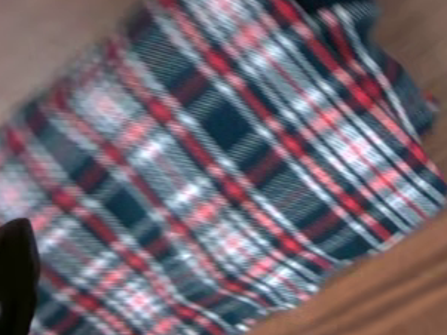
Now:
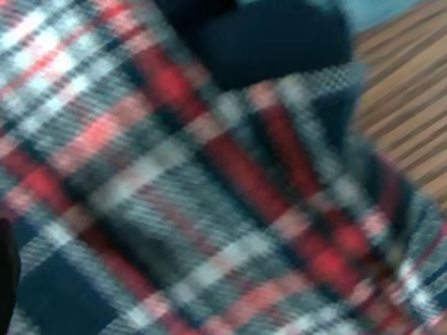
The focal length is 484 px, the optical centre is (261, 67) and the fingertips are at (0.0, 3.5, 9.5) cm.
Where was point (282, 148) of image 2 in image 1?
[338, 42]
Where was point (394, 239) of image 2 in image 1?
[392, 88]
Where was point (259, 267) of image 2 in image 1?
[327, 99]
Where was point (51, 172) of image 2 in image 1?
[225, 55]
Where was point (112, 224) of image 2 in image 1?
[254, 80]
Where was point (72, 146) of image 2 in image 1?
[236, 41]
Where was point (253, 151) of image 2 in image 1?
[324, 43]
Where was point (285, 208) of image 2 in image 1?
[341, 71]
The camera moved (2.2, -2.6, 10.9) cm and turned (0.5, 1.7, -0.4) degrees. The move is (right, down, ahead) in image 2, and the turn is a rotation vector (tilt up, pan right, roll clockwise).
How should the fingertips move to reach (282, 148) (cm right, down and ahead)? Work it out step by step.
In image 1: (338, 42)
Lens distortion: small
With the camera's turn undone = (338, 42) rotated by (-0.5, -1.7, 0.4) degrees = (323, 47)
Disparity in y = 47 − 148 = -101 px
Pixels from centre = 47 − 67 = -20 px
Depth = (focal length × move down − pixels from centre × move ahead) / disparity = (484 × (-2.6) − (-20) × 10.9) / (-101) = (-1258.4 − (-218)) / (-101) = -1040.4 / (-101) = 10.3 cm
Right of the camera = (x − centre x) × depth / focal length = (282 − 261) × 10.3 / 484 = 0.4 cm
Down from the camera = (y − centre y) × depth / focal length = (148 − 67) × 10.3 / 484 = 1.7 cm
From the fingertips = (right, down, depth) − fingertips = (0.4, 1.7, 10.3) − (0.0, 3.5, 9.5) = (0.4, -1.8, 0.8) cm
If I closed now, would that point be between the fingertips? maybe
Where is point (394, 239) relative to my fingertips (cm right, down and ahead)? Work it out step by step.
In image 1: (392, 88)
Lens distortion: small
With the camera's turn undone = (392, 88) rotated by (-0.5, -1.7, 0.4) degrees = (377, 93)
Disparity in y = 93 − 239 = -146 px
Pixels from centre = 93 − 67 = 26 px
Depth = (focal length × move down − pixels from centre × move ahead) / disparity = (484 × (-2.6) − 26 × 10.9) / (-146) = (-1258.4 − 283.4) / (-146) = -1541.8 / (-146) = 10.6 cm
Right of the camera = (x − centre x) × depth / focal length = (394 − 261) × 10.6 / 484 = 2.9 cm
Down from the camera = (y − centre y) × depth / focal length = (239 − 67) × 10.6 / 484 = 3.8 cm
From the fingertips = (right, down, depth) − fingertips = (2.9, 3.8, 10.6) − (0.0, 3.5, 9.5) = (2.9, 0.3, 1.1) cm
If I closed now, would that point be between the fingertips? maybe
